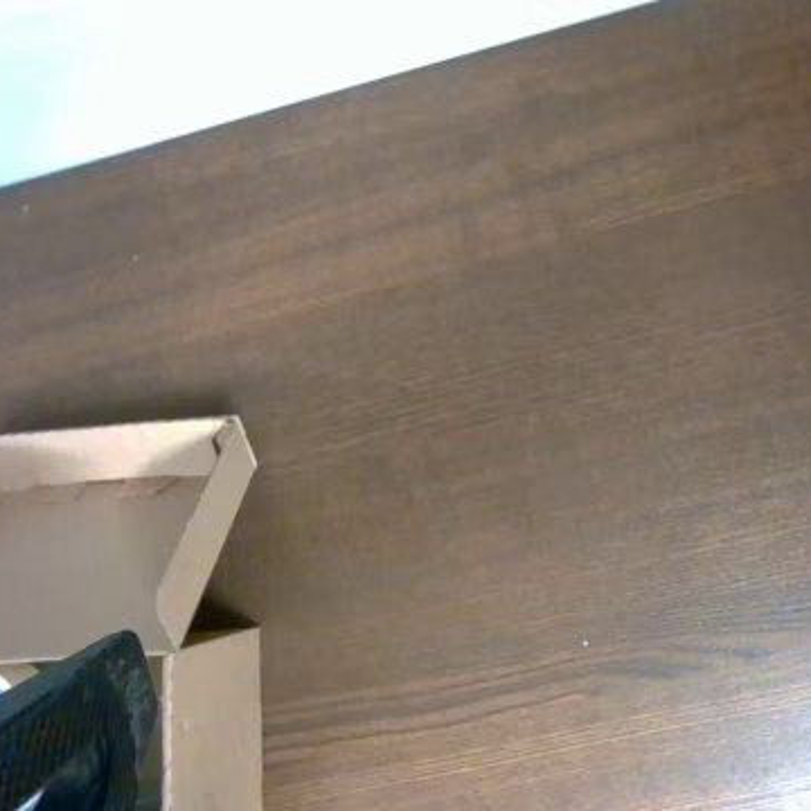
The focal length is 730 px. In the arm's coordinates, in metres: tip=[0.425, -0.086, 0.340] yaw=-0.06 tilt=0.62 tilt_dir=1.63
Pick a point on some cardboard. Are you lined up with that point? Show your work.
Cardboard: at (39, 544)
Going straight down, the gripper lands at: (563, 567)
Gap right in the picture ≈ -0.301 m
Gap up in the picture ≈ 0.012 m
Picture right, in the arm's axes = (cos(yaw), sin(yaw)) = (cos(-0.06), sin(-0.06)) = (0.998, -0.060)
Picture up, in the arm's axes = (-sin(yaw), cos(yaw)) = (0.060, 0.998)
Move = gap right · picture right + gap up · picture up = -0.301 · (0.998, -0.060) + 0.012 · (0.060, 0.998) = (-0.300, 0.030) m
New position = tip + move = (0.425, -0.086) + (-0.300, 0.030) = (0.125, -0.056) m
Length of the move = √((-0.300)² + 0.030²) = 0.301 m
Lined up (within 0.02 m)? 0.301 ≥ 0.02, so no
